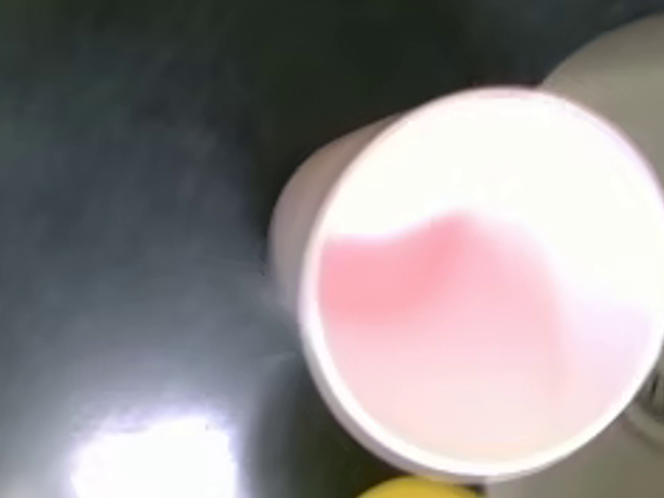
Q: Of the spot at column 493, row 130 and the spot at column 102, row 21, which lies nearer to the camera? Tell me briefly.
A: Pretty sure it's the spot at column 493, row 130.
Q: Of the spot at column 648, row 94 and the spot at column 142, row 319, which lies nearer to the camera? Tell me briefly.
A: Pretty sure it's the spot at column 142, row 319.
Q: Of the spot at column 474, row 434 and the spot at column 243, row 257, which lies nearer to the camera? Tell me briefly.
A: Pretty sure it's the spot at column 474, row 434.
Q: Where along the depth axis is the spot at column 268, row 119, counting from the camera? Tell me briefly.
A: Roughly 24.9 cm from the viewpoint.
Q: Could you tell me how far apart the spot at column 648, row 94 and the spot at column 243, row 257 really are? Tell me briefly.
A: Straight line: 13.6 cm.
Q: Distance from the spot at column 474, row 434 to the spot at column 493, row 130? Tell me briefly.
A: Just about 6.1 cm.
Q: Can you estimate how far the spot at column 268, row 119 is from the spot at column 102, row 21? Tell me briefly.
A: Somewhere around 5.1 cm.
